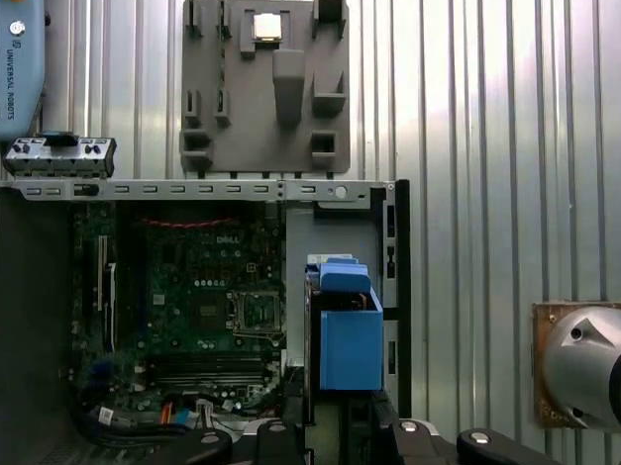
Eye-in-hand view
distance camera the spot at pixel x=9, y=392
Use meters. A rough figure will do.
0.34 m

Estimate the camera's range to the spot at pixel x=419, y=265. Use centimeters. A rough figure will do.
49 cm

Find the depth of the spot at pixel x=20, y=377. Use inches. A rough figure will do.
14 in

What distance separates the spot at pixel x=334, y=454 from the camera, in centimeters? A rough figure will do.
13 cm

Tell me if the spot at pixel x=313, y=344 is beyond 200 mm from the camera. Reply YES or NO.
NO

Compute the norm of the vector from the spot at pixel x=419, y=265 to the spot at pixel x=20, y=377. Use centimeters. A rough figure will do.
44 cm

